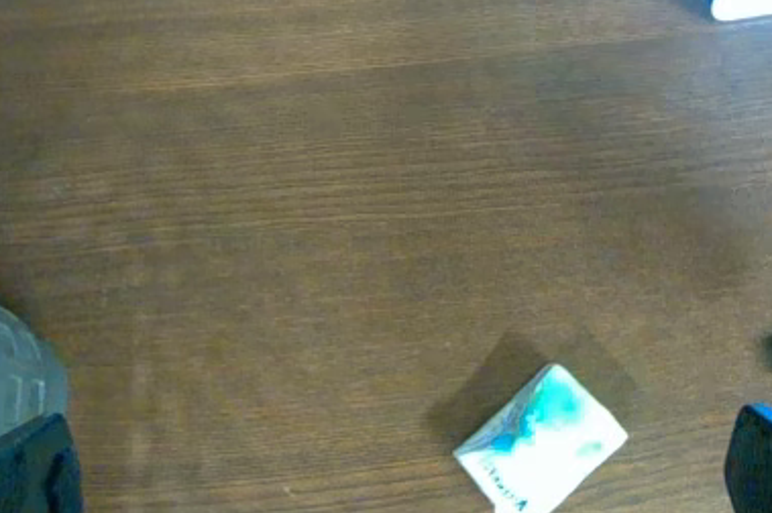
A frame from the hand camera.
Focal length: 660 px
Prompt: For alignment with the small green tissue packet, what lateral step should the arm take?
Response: right: 0.074 m

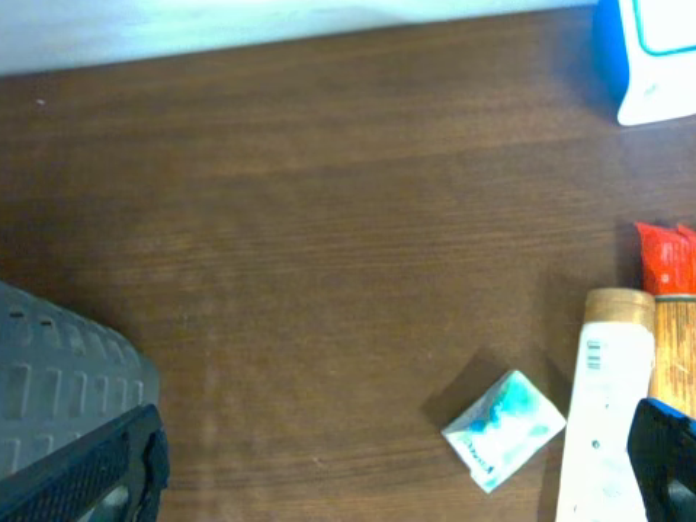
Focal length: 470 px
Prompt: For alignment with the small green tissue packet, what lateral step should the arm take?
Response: right: 0.078 m

